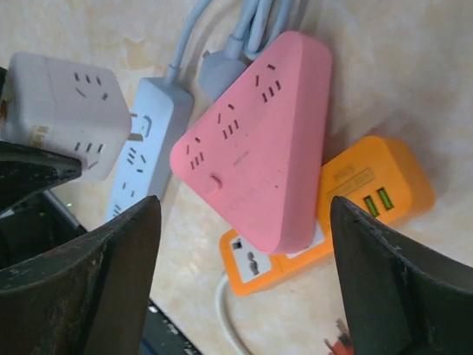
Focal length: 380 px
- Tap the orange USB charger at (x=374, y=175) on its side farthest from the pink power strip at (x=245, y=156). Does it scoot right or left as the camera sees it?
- left
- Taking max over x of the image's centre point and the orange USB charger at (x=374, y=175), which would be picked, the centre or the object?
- the object
